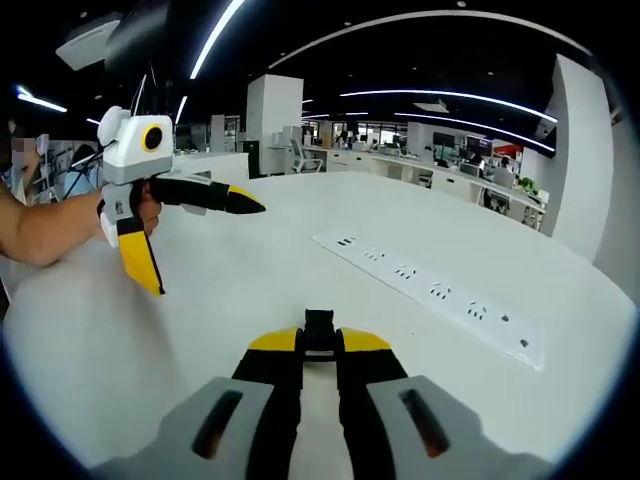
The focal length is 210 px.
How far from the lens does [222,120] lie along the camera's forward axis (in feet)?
15.089

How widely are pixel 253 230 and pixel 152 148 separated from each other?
0.173 metres

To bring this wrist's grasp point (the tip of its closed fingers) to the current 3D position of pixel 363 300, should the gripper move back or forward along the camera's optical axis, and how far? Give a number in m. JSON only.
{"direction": "forward", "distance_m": 0.038}

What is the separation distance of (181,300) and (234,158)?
1.969 m

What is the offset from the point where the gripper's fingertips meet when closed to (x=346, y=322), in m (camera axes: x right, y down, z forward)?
(0.009, 0.006, 0.016)

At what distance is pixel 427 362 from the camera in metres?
0.107

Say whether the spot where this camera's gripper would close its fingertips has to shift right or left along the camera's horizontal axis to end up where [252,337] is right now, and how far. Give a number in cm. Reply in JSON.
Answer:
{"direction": "left", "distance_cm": 5.6}

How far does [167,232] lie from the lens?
0.264m

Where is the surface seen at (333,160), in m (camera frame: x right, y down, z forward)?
(0.206, -1.068, 2.746)

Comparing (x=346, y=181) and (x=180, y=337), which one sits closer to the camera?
(x=180, y=337)

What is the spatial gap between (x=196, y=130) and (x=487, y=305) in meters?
6.174

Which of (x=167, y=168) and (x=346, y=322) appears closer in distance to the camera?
(x=346, y=322)

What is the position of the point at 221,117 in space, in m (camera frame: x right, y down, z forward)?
(-2.600, -3.252, 4.552)

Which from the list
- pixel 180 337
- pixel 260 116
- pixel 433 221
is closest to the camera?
pixel 180 337

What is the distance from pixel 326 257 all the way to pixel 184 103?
20.666 ft

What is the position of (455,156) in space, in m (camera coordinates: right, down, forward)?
(3.028, -1.814, 3.685)

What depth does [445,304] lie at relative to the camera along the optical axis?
0.156 metres

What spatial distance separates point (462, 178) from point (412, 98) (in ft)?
12.525

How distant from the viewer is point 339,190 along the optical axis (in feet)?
1.681

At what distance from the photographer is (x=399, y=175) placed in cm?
266.1

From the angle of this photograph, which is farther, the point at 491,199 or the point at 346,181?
the point at 491,199

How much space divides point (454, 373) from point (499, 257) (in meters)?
0.239

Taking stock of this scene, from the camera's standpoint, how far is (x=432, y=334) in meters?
0.129

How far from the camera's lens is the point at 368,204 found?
419 millimetres

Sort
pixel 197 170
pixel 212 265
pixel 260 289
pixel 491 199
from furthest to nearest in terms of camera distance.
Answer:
pixel 491 199 > pixel 197 170 > pixel 212 265 > pixel 260 289

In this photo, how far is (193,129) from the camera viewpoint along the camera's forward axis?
4.328 metres

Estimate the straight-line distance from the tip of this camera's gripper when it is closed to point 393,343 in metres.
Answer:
0.043
